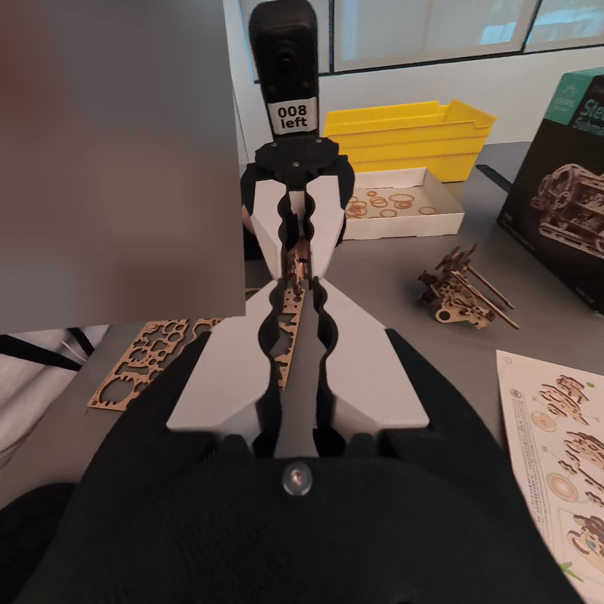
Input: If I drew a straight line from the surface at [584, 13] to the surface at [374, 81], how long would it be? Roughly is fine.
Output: approximately 158 centimetres
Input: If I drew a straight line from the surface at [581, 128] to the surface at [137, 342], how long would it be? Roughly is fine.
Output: approximately 51 centimetres
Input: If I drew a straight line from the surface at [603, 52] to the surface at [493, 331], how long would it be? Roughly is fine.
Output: approximately 350 centimetres
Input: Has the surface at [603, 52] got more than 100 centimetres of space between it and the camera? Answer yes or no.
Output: yes
